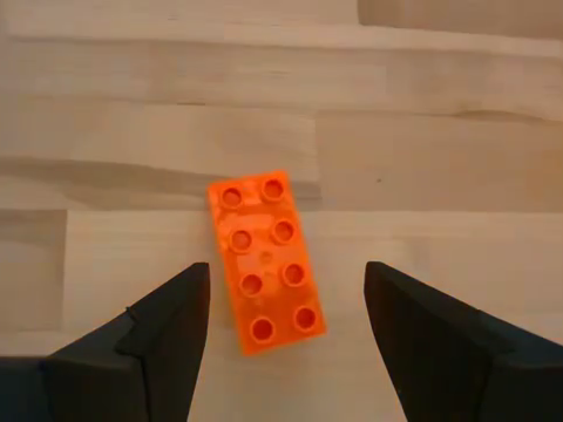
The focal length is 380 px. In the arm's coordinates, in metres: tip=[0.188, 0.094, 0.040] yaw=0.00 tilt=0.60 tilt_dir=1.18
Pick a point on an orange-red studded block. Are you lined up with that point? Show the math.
Orange-red studded block: at (266, 260)
Spot straight below the gripper: (250, 283)
Error right in the picture ≈ 0.006 m
Error up in the picture ≈ 0.009 m
Picture right, in the arm's axes = (cos(yaw), sin(yaw)) = (cos(0.00), sin(0.00)) = (1.000, 0.000)
Picture up, in the arm's axes = (-sin(yaw), cos(yaw)) = (0.000, 1.000)
Move = error right * picture right + error up * picture up = 0.006 * (1.000, 0.000) + 0.009 * (0.000, 1.000) = (0.006, 0.009) m
Goal = tip + move = (0.188, 0.094) + (0.006, 0.009) = (0.194, 0.103) m
Length of the move = sqrt(0.006^2 + 0.009^2) = 0.011 m
Lined up (within 0.02 m)? 0.011 < 0.02, so yes
